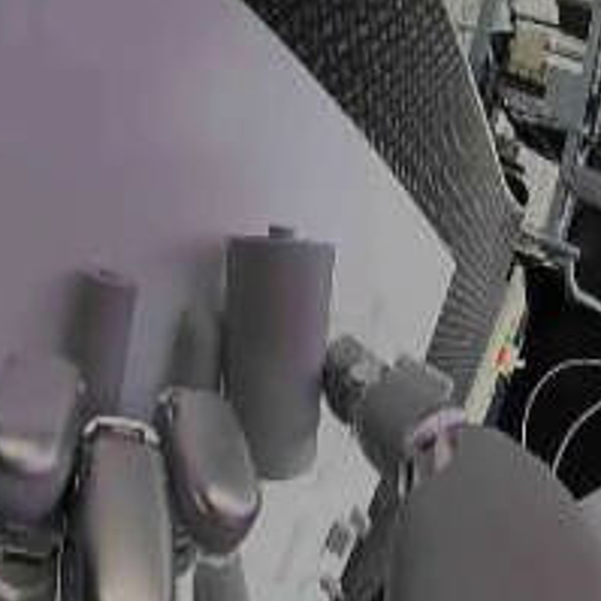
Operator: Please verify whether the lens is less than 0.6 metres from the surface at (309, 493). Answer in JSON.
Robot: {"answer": true}
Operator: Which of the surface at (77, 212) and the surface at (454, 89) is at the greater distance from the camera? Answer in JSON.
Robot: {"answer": "surface at (454, 89)"}
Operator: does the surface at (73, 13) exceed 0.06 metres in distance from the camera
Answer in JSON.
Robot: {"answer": true}
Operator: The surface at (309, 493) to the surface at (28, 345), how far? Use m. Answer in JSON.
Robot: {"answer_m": 0.204}
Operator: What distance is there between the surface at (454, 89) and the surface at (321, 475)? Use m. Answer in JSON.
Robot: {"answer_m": 0.240}
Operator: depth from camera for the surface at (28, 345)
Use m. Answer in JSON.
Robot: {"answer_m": 0.089}
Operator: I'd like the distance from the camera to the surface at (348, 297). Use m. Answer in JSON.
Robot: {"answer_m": 0.218}
